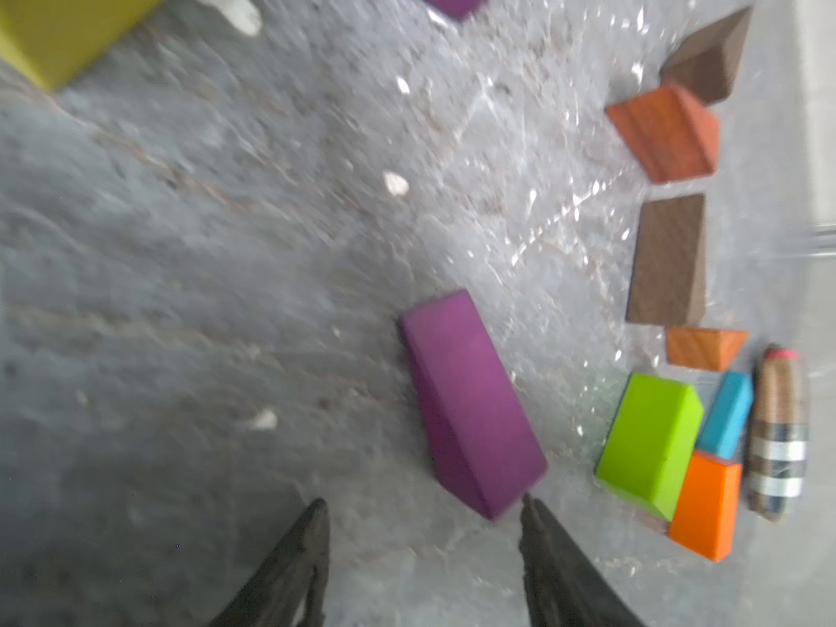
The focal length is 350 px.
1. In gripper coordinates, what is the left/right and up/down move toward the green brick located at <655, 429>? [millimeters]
Move 114 millimeters to the right and 43 millimeters down.
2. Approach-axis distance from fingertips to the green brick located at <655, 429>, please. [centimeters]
8 centimeters in the pointing direction.
